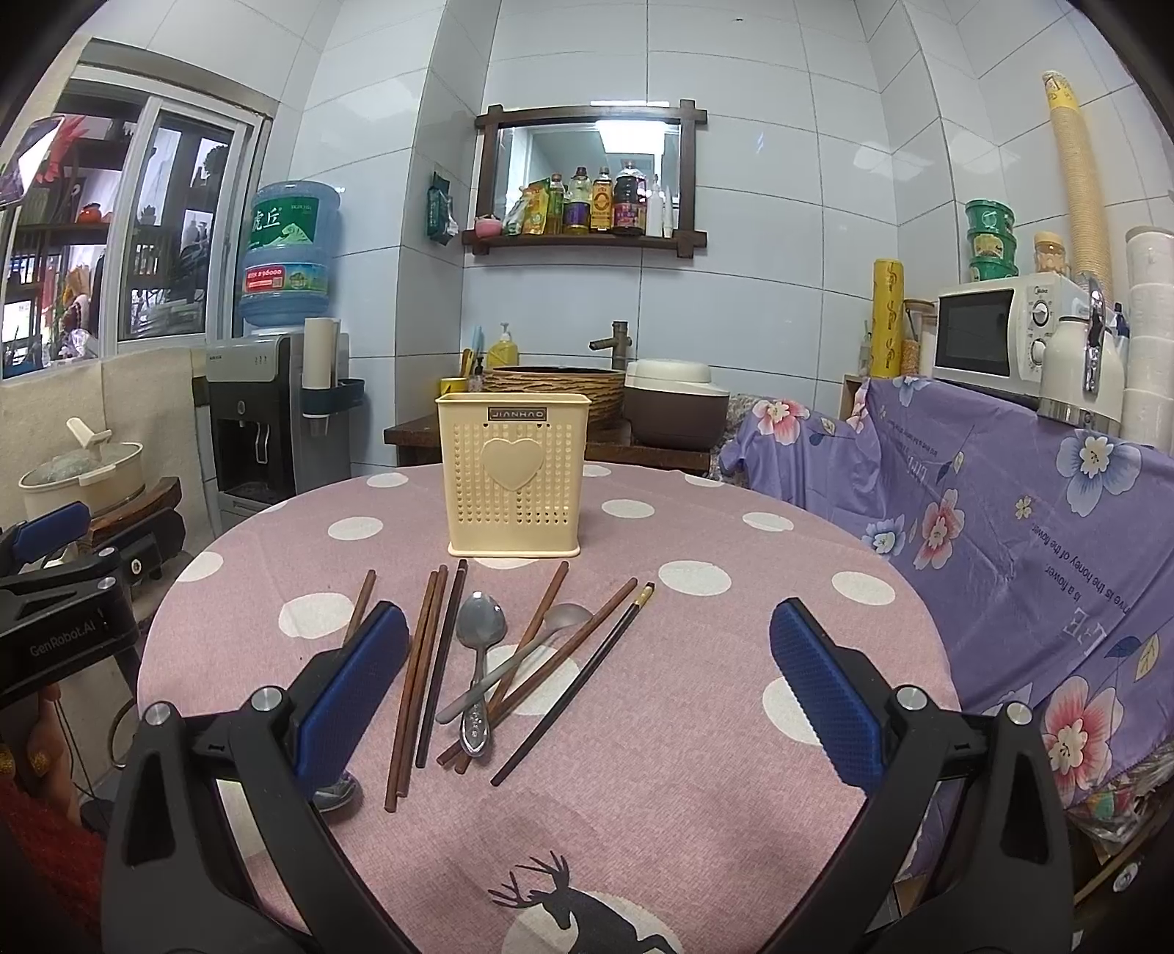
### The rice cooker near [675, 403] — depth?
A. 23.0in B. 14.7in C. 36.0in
C

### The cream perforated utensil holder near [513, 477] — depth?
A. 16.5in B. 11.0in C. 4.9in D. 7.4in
A

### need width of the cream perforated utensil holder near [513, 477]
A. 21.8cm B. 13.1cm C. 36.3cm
B

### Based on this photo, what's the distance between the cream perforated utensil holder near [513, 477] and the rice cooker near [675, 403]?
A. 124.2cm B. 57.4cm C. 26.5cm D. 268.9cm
B

